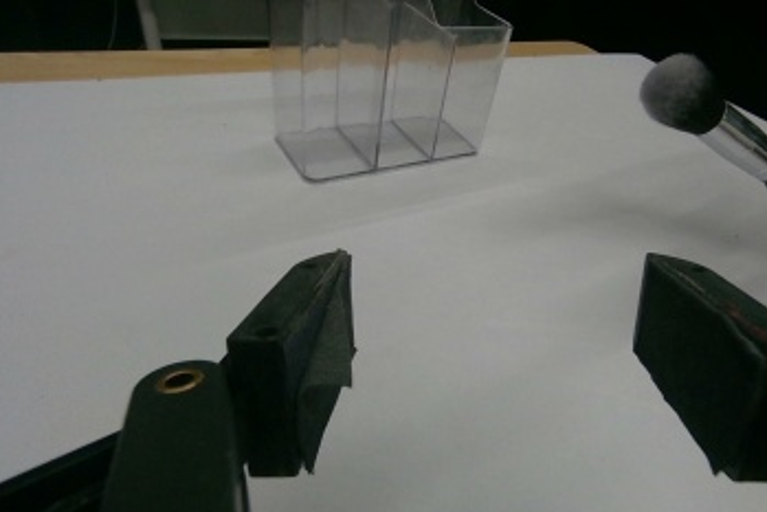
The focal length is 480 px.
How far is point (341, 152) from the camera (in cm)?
27.0
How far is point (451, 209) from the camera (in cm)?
28.2
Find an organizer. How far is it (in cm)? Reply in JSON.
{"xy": [387, 67], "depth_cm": 24.9}
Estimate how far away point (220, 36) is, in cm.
149.2
